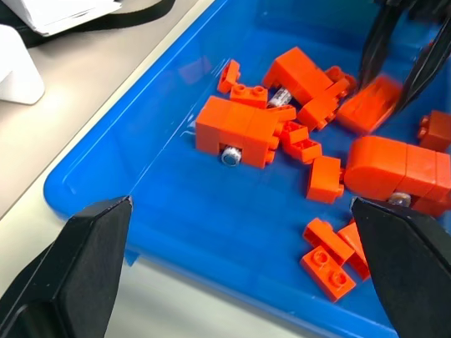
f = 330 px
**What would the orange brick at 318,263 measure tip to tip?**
Approximately 2.8 cm.

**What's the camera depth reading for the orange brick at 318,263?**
Approximately 18.4 cm.

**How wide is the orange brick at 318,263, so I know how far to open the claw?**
Approximately 1.6 cm.

